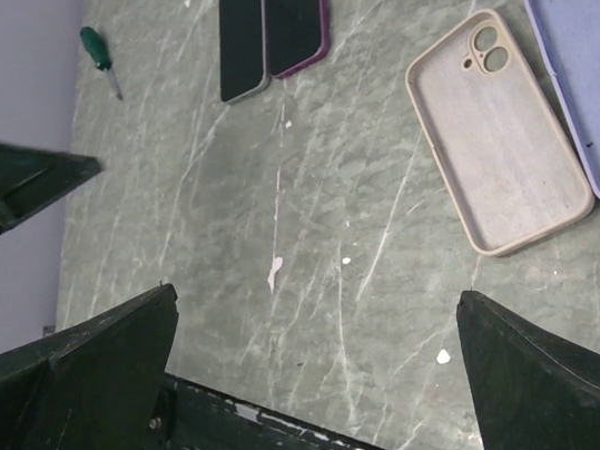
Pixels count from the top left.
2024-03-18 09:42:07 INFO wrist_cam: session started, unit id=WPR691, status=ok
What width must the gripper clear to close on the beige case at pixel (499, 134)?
Side to side, the width of the beige case at pixel (499, 134) is about 7.7 cm.
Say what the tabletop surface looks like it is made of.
grey marble or a marble-look laminate
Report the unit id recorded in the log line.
WPR691
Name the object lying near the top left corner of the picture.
a small screwdriver
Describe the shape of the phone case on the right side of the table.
It is a rectangle with rounded corners and camera cutouts at one end.
